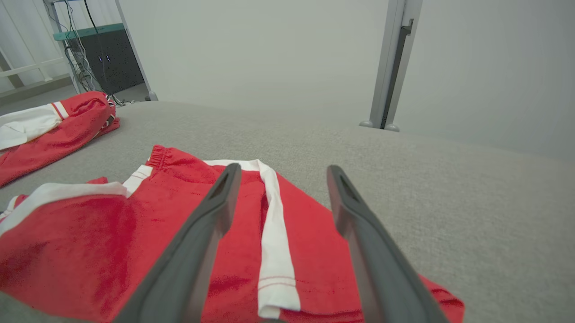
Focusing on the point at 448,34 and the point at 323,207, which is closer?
the point at 323,207

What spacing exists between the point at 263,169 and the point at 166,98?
1.00 metres

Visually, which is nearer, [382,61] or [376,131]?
[376,131]

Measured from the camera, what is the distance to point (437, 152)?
0.29 m

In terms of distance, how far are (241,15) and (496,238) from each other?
75.4cm

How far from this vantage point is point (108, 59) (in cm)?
157.0

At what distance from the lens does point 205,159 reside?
0.29 meters

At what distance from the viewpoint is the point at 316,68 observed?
0.63 m

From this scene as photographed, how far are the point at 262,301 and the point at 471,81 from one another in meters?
0.62

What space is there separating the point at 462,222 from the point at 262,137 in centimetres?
26.0

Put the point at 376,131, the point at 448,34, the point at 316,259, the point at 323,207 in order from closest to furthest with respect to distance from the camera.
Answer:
1. the point at 316,259
2. the point at 323,207
3. the point at 376,131
4. the point at 448,34

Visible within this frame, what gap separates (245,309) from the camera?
130 mm

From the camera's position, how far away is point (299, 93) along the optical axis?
0.70 metres

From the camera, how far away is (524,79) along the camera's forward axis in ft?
1.45

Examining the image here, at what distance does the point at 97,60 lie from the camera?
1524mm

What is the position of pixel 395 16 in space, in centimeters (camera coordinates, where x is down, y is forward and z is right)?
(-32.5, 49.3, 24.7)

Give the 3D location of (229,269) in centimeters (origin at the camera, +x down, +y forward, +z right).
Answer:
(7.3, 14.5, -3.8)

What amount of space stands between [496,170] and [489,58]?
35.4 centimetres

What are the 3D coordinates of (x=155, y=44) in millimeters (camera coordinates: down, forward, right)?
(-459, 867, -527)

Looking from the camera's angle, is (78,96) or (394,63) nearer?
(78,96)

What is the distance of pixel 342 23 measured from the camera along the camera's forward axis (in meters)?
0.55

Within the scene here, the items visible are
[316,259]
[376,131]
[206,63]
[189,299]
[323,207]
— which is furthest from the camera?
[206,63]

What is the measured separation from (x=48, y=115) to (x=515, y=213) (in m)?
0.65
